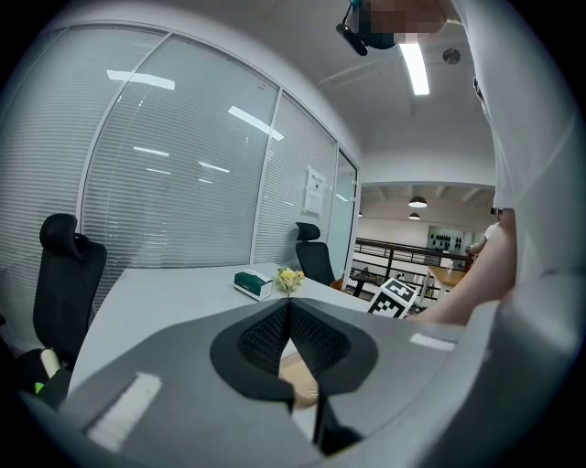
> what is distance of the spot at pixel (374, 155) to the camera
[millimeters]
2408 mm
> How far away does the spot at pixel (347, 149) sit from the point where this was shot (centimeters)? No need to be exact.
201 cm
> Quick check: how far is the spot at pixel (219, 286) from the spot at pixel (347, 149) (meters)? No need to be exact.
2.52 m
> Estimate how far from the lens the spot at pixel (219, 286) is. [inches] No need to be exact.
23 in
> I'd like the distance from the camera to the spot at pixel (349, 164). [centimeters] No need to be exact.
221 cm
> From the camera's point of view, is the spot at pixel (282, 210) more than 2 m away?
no
